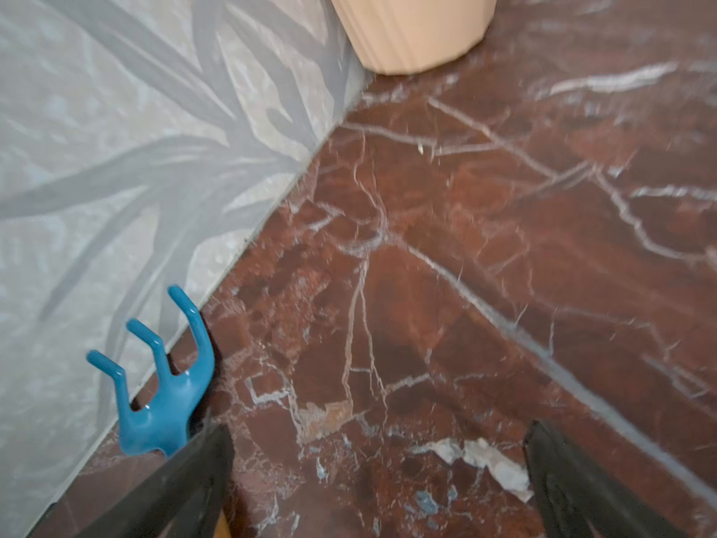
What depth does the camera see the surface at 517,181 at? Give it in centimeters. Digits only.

21.1

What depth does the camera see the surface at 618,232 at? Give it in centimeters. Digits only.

17.3

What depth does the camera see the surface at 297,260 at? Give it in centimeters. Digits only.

23.9

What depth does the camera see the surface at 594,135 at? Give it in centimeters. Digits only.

21.0

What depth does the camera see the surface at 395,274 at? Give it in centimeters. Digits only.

20.7

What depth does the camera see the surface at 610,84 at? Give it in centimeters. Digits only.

22.7

